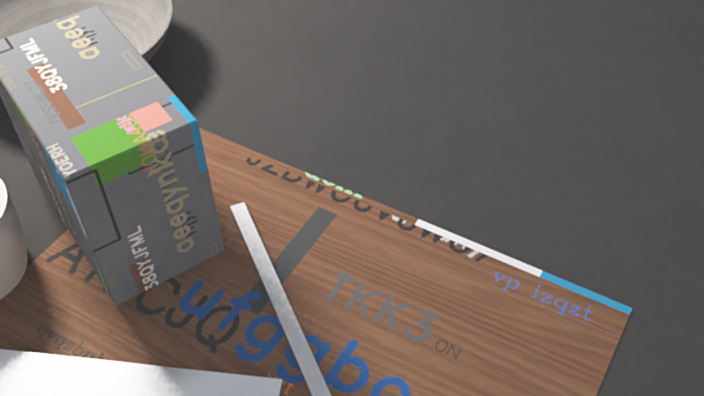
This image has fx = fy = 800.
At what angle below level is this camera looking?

approximately 47 degrees

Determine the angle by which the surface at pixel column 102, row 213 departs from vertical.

approximately 0 degrees

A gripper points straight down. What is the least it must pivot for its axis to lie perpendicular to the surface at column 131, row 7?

approximately 44 degrees

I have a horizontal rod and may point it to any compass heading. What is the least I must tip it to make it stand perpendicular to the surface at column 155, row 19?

approximately 43 degrees

